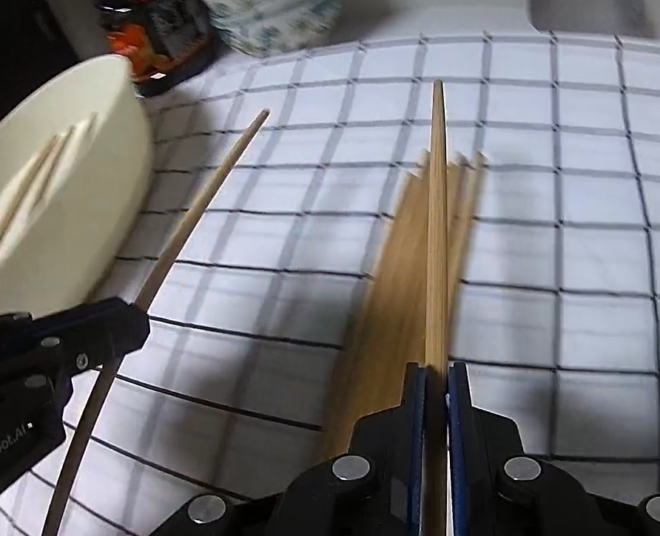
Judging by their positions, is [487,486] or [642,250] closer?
[487,486]

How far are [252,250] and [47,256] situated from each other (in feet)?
0.423

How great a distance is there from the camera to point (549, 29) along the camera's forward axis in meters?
0.278

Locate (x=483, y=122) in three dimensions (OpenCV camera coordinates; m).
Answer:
(0.094, -0.093, 0.266)

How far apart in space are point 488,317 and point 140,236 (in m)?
0.238

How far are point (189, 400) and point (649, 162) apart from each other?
287 millimetres

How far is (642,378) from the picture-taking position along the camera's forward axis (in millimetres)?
155

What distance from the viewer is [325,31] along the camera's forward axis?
0.362m

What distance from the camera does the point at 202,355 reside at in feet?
0.764

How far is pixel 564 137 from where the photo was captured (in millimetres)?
241

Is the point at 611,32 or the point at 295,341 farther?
the point at 611,32

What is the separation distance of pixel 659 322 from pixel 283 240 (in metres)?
0.201

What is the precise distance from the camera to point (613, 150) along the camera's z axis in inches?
8.84

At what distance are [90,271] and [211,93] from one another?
187mm

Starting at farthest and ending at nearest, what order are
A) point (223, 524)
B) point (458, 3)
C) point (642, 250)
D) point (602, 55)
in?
point (458, 3), point (602, 55), point (642, 250), point (223, 524)

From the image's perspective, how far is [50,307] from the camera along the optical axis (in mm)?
253

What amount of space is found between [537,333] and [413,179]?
0.114 metres

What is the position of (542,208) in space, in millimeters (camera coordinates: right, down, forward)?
(110, -32, 218)

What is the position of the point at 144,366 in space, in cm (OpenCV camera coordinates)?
(-10.7, 5.4, 24.0)

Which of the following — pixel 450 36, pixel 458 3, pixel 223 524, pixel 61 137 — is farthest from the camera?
pixel 61 137

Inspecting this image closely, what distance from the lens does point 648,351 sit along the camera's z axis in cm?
16.0

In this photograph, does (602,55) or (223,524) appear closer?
(223,524)

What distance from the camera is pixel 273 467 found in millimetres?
187
